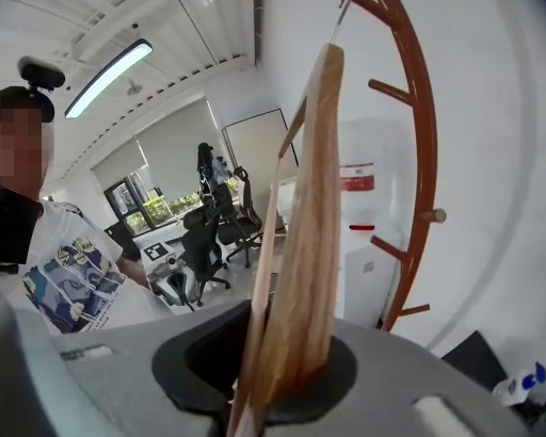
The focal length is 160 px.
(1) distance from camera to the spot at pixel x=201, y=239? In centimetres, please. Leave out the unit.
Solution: 129.7
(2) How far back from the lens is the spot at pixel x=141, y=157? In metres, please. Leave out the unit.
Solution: 2.670
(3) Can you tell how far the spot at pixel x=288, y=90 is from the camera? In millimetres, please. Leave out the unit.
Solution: 1483
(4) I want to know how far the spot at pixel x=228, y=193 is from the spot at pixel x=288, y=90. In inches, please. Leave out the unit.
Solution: 66.2
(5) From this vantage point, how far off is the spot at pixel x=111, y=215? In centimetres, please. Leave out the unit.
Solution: 294.3
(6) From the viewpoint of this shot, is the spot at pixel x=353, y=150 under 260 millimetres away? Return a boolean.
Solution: False
